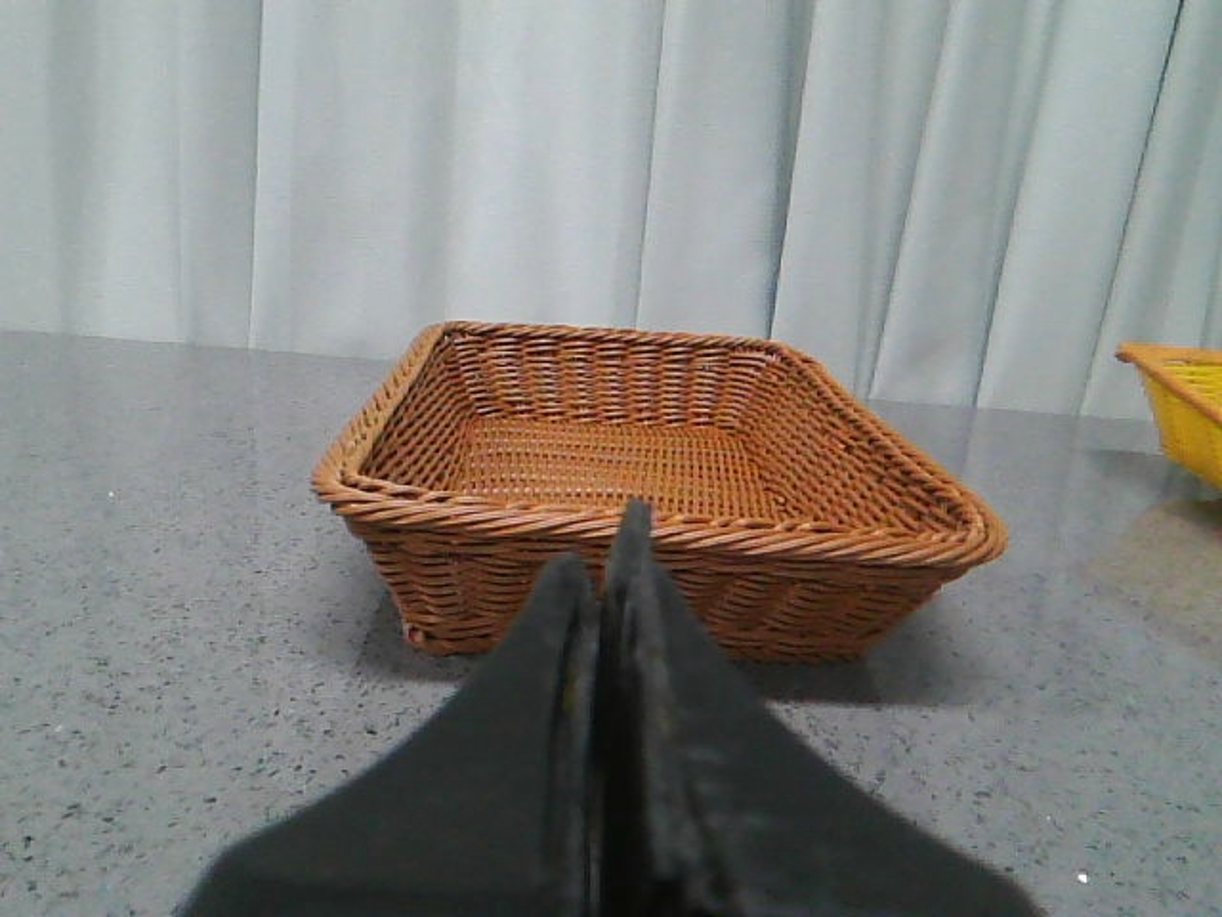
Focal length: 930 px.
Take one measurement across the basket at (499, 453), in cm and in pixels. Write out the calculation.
Physical size: about 23.9 cm
Opposite edges: (313, 484), (978, 499)
Apparent size = sqrt((978 - 313)^2 + (499 - 484)^2) = 665 px
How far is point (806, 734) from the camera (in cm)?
31.0
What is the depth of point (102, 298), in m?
0.766
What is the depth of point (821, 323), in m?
0.790
